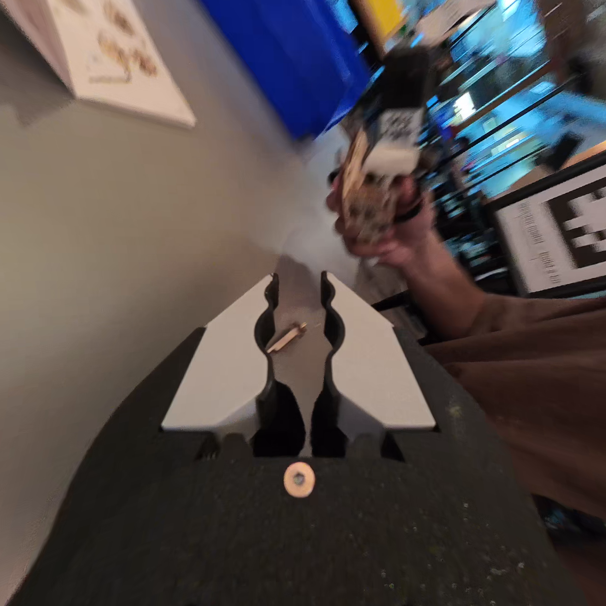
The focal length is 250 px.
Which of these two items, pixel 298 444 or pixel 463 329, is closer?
pixel 298 444

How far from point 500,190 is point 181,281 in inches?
170.90

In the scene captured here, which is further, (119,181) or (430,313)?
(430,313)

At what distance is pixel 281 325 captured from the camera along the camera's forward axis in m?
0.240

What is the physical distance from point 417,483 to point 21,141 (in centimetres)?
23.5

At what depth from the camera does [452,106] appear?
4799mm

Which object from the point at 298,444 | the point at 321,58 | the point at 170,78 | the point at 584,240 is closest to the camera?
the point at 298,444

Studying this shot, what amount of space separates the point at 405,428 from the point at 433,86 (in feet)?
11.865

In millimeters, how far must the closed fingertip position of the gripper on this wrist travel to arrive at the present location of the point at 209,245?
101

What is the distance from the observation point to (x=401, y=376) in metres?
0.076

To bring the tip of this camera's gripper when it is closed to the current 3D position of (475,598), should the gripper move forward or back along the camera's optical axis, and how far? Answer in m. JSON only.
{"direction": "back", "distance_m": 0.115}

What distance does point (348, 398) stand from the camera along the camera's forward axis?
0.070m

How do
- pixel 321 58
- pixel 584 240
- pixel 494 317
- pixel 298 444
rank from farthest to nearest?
pixel 584 240
pixel 494 317
pixel 321 58
pixel 298 444

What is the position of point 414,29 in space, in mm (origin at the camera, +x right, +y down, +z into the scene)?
(828, -2033, 1892)

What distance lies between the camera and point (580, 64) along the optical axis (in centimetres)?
251.0

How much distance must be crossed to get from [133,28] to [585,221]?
70.3cm

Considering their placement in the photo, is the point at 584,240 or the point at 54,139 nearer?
the point at 54,139

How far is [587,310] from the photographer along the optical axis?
0.307 m

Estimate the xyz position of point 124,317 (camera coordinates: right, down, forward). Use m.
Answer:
(-0.104, 0.009, 0.148)

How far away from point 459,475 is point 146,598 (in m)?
0.059

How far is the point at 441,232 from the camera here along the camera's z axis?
296.9 cm

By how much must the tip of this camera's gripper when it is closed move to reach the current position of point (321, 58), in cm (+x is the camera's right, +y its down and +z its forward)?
(2.2, -28.4, 15.8)

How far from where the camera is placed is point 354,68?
45.9cm

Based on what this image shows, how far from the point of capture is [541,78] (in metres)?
4.469

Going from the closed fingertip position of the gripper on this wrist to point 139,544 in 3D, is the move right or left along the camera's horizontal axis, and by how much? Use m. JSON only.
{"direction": "left", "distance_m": 0.027}

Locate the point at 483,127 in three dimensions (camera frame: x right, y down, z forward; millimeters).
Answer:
(3362, -3267, 4746)

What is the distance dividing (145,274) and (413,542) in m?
0.181
